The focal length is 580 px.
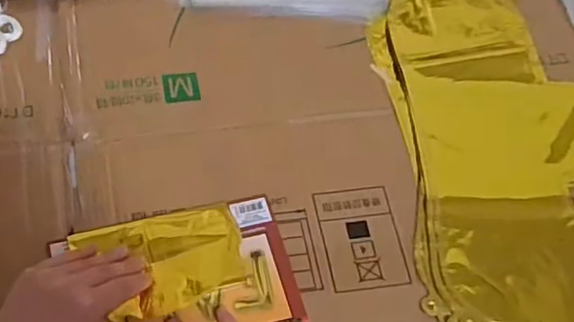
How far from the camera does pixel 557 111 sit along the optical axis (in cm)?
61.6

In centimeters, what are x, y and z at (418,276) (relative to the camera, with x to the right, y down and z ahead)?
(10.5, 9.9, 51.0)

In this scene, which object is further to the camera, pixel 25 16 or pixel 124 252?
pixel 25 16

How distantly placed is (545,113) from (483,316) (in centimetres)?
21.8

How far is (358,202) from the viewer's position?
0.528m

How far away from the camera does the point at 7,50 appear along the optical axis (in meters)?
0.528

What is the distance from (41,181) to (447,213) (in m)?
0.356

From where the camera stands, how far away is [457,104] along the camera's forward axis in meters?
0.591

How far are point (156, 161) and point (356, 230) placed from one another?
0.601ft

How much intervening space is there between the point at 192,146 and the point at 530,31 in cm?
37.1

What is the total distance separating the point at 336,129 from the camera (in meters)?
0.560

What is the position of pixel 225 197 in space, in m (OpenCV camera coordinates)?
(-0.056, 0.032, 0.504)

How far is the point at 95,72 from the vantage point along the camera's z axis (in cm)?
53.4

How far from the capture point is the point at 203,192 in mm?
503

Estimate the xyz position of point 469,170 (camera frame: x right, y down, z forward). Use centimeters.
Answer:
(15.7, 1.1, 56.9)

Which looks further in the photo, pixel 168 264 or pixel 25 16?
pixel 25 16

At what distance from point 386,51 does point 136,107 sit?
0.825ft

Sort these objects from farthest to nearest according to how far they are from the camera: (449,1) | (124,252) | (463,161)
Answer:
(449,1), (463,161), (124,252)

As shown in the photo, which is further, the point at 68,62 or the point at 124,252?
the point at 68,62

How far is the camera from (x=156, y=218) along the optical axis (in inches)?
18.56

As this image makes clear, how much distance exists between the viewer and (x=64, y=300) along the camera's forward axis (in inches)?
14.23

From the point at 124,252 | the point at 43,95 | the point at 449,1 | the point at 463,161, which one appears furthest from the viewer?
the point at 449,1

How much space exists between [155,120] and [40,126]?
0.345 ft
